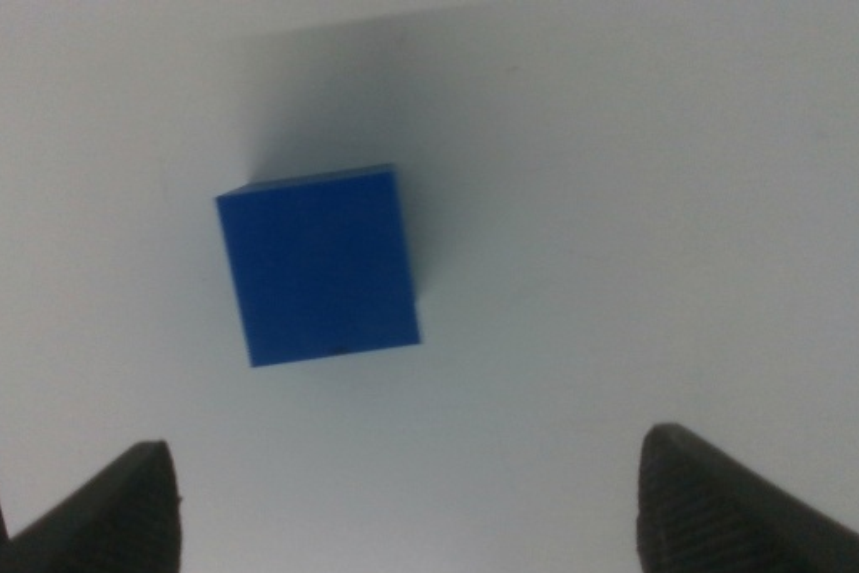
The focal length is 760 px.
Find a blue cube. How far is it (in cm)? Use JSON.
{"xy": [313, 231], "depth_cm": 20.3}
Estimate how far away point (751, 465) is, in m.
0.272
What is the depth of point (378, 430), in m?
0.270
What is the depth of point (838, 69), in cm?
24.5
